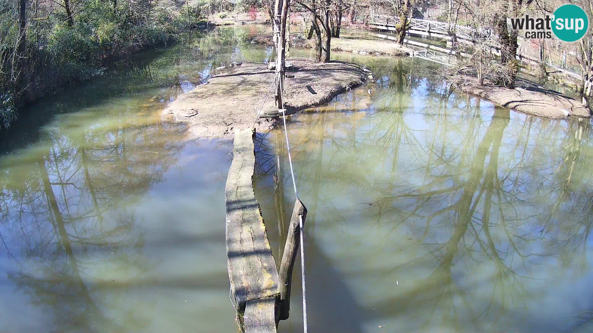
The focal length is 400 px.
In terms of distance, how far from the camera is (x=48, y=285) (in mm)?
4629

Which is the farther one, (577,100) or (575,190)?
(577,100)

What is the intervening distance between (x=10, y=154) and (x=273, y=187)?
545 centimetres

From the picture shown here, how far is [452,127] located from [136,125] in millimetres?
7628

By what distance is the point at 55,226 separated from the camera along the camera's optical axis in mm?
5797

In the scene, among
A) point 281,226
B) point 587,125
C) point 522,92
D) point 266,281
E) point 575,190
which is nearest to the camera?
point 266,281

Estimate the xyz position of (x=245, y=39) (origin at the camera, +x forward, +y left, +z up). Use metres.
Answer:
(24.98, 3.17, 7.88)

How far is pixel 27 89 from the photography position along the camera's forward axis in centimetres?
1045

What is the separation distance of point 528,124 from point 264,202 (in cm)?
773

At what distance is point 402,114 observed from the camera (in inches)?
426

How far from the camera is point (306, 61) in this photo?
1683cm

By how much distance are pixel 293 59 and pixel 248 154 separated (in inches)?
451

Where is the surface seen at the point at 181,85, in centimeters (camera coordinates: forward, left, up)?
(1348, 384, 269)

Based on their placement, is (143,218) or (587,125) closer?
(143,218)

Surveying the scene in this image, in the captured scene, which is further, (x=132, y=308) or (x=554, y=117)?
(x=554, y=117)

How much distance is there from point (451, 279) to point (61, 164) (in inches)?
279

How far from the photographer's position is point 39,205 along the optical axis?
637cm

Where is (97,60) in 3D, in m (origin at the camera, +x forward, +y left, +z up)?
(15.02, 7.38, 3.93)

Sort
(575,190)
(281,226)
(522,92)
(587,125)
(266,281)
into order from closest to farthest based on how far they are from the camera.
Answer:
(266,281) → (281,226) → (575,190) → (587,125) → (522,92)

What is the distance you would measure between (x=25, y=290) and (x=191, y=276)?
5.95 feet

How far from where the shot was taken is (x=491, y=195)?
685 cm

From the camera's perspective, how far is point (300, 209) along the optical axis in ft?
12.0

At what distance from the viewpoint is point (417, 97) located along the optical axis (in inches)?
497
